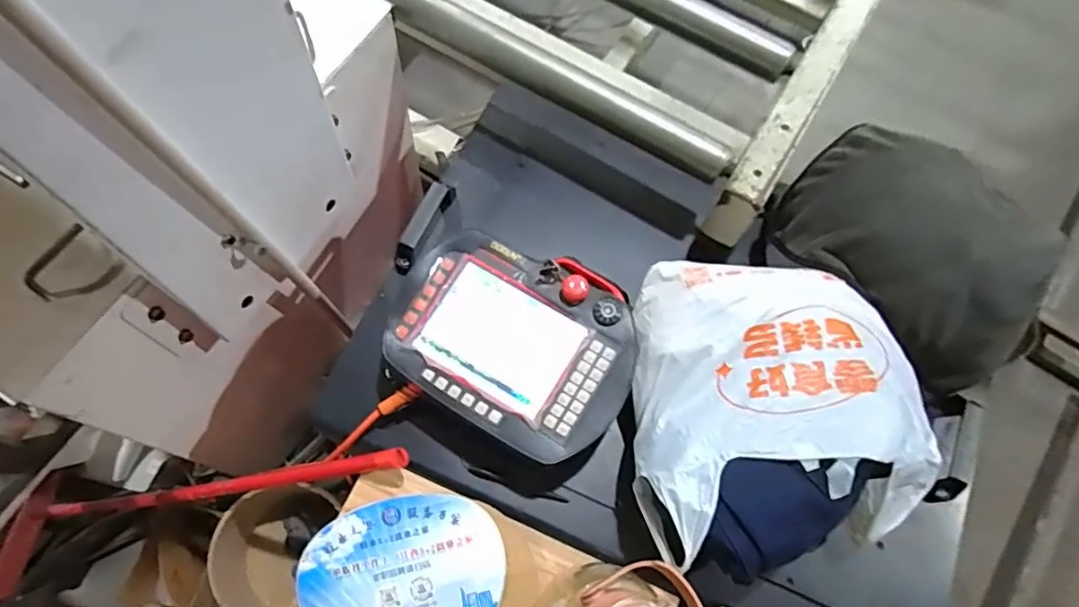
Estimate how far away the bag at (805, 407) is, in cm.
60.1
